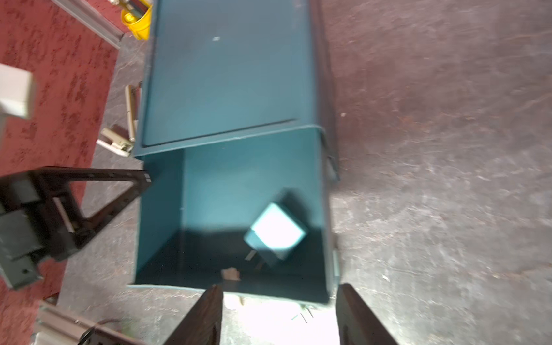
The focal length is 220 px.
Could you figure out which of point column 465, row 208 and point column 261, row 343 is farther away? point column 261, row 343
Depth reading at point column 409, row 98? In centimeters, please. approximately 35.2 cm
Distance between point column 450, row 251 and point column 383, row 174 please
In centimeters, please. approximately 12.7 cm
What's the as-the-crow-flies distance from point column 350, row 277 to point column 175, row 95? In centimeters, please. approximately 32.5 cm
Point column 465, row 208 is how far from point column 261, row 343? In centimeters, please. approximately 35.7 cm
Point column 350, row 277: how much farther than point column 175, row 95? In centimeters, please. approximately 11.2 cm
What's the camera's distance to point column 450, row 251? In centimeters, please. approximately 29.4 cm
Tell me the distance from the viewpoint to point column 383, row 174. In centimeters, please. approximately 34.3 cm
